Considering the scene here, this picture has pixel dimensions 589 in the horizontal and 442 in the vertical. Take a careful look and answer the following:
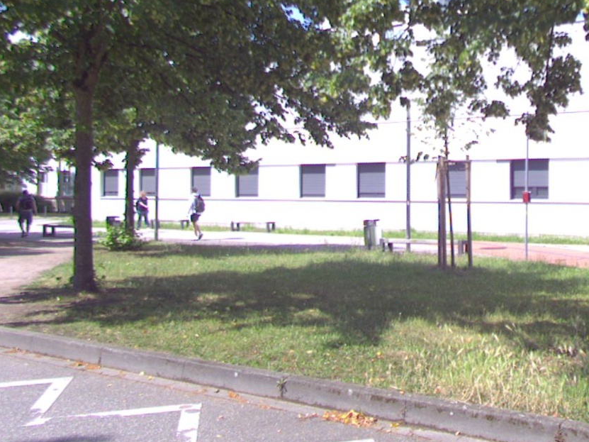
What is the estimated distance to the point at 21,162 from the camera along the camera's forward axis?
22724 millimetres

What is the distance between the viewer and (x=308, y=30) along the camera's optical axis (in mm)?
7916

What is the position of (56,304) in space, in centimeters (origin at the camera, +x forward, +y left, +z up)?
(906, 275, -94)

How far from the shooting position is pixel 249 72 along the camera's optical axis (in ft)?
27.1

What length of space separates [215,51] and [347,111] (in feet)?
6.16

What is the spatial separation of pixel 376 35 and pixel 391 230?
2156 centimetres

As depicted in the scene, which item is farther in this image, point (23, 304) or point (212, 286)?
point (212, 286)

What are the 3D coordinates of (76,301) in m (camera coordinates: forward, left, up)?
(9.23, 2.57, -0.93)

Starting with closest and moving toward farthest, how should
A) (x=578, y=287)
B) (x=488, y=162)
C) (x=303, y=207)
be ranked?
1. (x=578, y=287)
2. (x=488, y=162)
3. (x=303, y=207)

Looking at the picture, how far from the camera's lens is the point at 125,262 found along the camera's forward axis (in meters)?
16.1

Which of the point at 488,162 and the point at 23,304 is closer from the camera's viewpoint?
the point at 23,304

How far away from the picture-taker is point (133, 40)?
32.8 ft

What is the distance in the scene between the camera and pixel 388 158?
29.1 meters

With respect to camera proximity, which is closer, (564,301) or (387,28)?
(387,28)

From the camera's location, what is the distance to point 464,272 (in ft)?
40.3

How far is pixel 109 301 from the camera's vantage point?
9080 mm

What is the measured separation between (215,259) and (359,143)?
693 cm

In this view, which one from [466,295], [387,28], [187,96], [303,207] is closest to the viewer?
[387,28]

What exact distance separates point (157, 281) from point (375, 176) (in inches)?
737

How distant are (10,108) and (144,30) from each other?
50.1ft

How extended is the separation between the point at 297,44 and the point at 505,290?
4.57m

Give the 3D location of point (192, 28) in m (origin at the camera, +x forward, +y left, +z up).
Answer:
(10.26, 1.40, 2.65)

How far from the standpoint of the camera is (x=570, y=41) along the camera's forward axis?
6.88m
